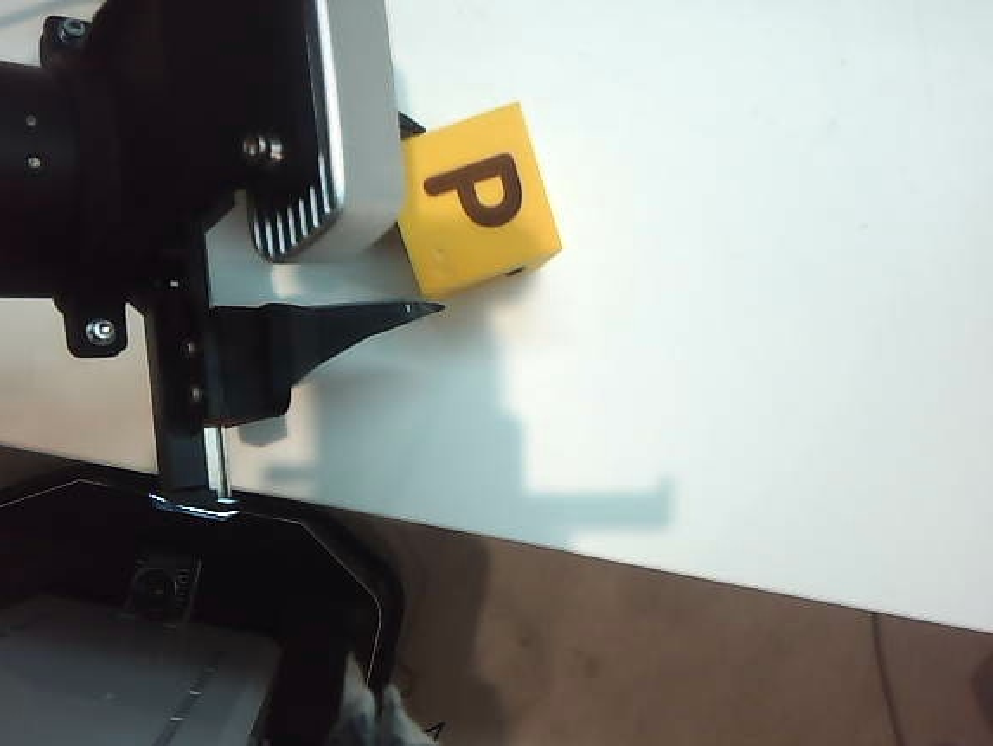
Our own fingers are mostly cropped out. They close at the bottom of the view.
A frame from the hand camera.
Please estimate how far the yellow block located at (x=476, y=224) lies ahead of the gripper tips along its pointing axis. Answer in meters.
0.196 meters in the pointing direction.

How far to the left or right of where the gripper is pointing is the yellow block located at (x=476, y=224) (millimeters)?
That's 14 millimeters to the right.

